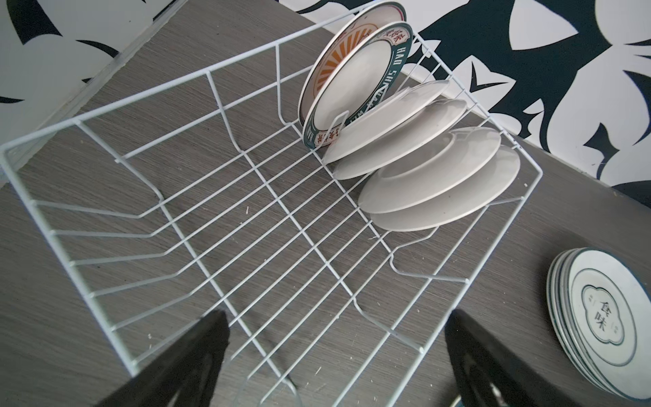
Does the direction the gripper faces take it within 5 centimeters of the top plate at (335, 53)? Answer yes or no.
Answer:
no
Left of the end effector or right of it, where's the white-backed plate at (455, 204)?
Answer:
right
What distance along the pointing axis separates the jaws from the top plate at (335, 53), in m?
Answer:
approximately 0.213 meters
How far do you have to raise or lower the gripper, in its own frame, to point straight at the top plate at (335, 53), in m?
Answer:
up by 0.106 meters
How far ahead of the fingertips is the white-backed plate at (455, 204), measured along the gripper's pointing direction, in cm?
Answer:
approximately 13.1 centimeters
